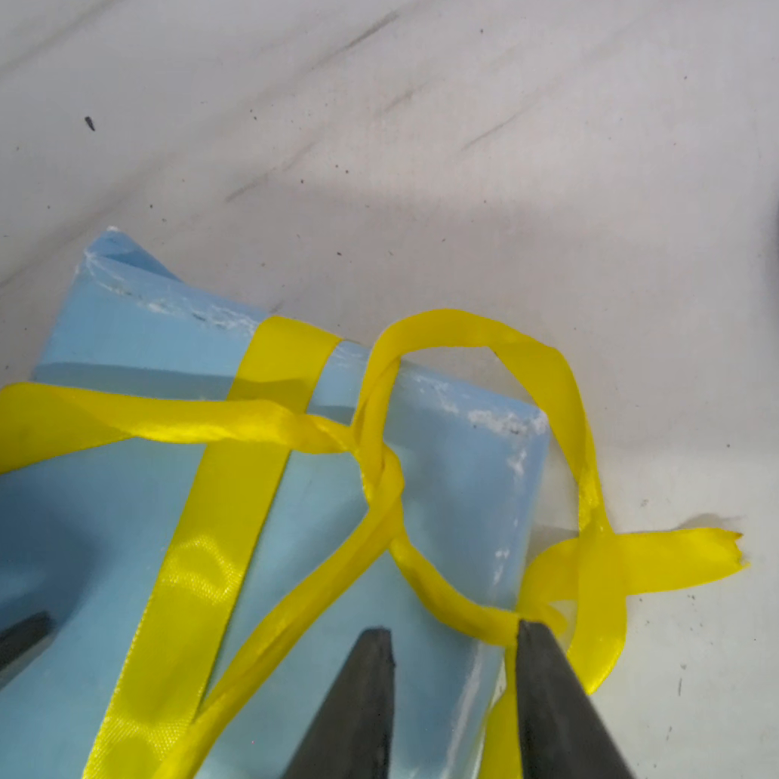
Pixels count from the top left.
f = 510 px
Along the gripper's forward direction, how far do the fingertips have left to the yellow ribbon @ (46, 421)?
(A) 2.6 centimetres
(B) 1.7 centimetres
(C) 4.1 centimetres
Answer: C
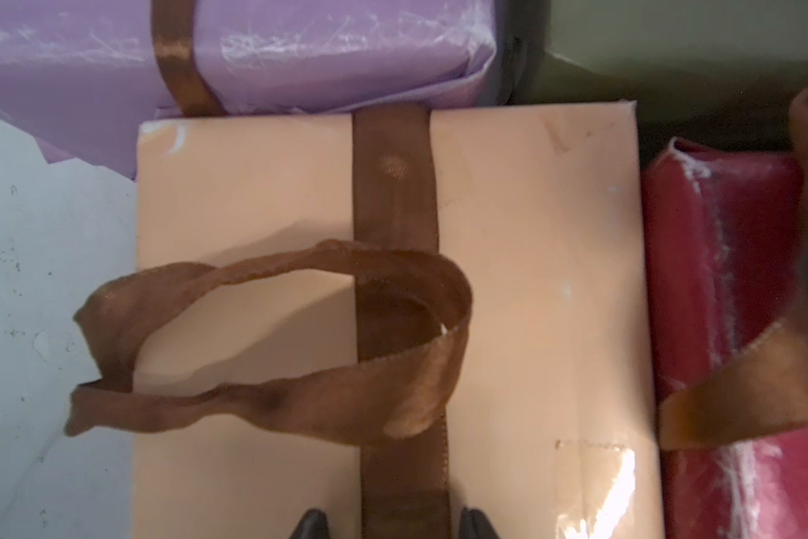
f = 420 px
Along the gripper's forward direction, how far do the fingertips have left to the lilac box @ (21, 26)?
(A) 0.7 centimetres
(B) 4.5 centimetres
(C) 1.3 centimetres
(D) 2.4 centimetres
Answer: B
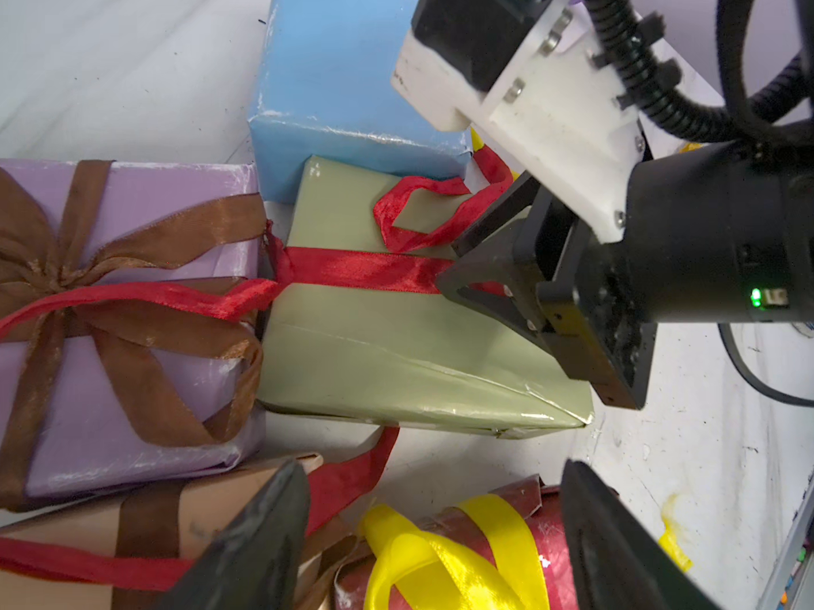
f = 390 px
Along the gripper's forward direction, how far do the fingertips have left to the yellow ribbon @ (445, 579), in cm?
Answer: 2.0 centimetres.
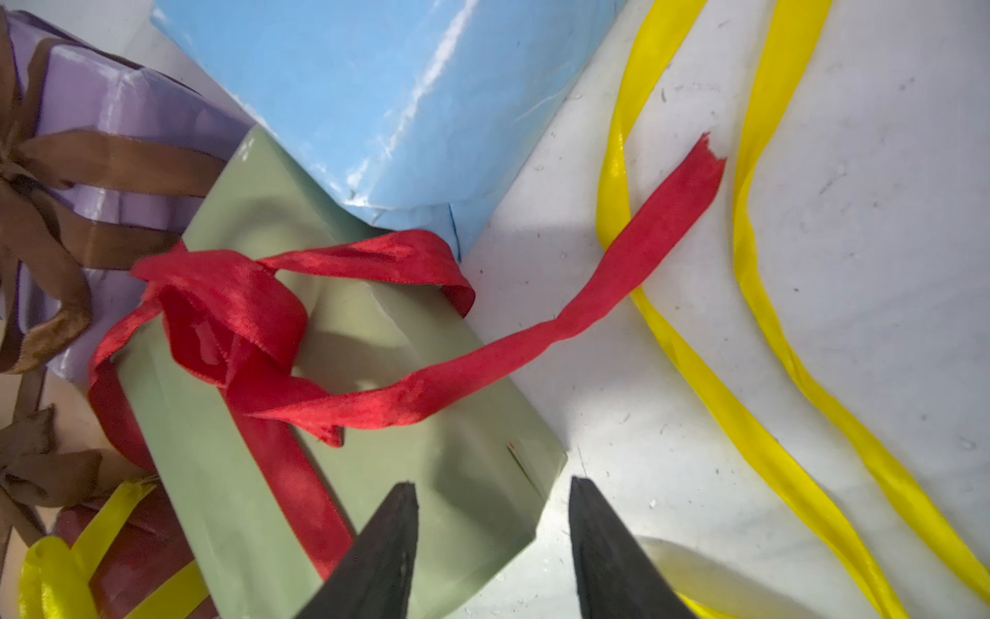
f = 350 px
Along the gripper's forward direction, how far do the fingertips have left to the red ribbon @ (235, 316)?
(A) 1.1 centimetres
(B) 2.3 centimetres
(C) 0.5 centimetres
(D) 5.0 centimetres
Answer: B
